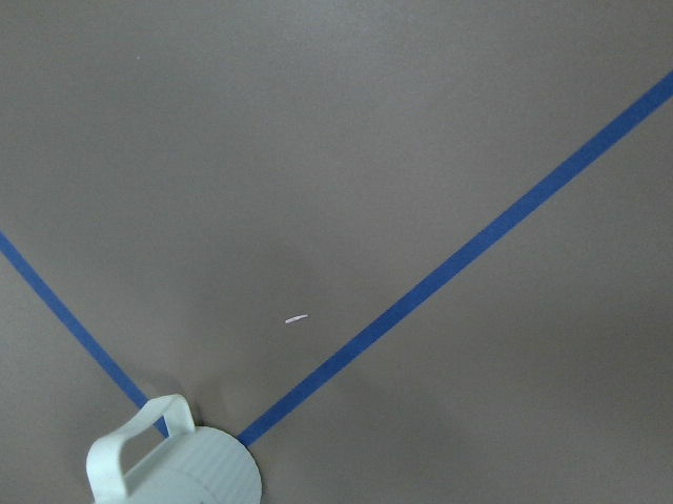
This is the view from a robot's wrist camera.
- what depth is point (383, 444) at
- About 29.7 cm from the camera.
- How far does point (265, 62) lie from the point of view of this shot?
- Roughly 28.4 cm.
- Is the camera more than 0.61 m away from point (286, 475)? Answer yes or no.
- No.
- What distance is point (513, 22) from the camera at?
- Roughly 25.7 cm from the viewpoint.
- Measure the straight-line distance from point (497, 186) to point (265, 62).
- approx 15.1 cm
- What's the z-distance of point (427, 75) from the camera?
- Close to 26.8 cm.
